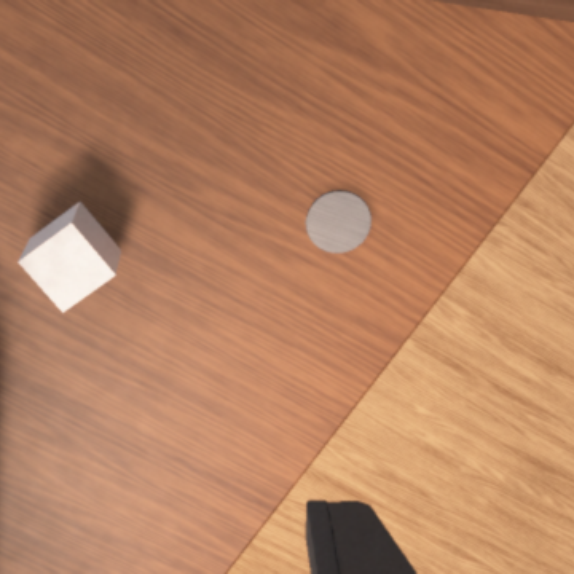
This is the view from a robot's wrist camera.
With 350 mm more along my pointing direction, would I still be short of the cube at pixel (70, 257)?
Nope

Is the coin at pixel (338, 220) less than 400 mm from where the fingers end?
Yep

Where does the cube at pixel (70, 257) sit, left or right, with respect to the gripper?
Left

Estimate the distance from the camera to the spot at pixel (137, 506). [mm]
About 441 mm

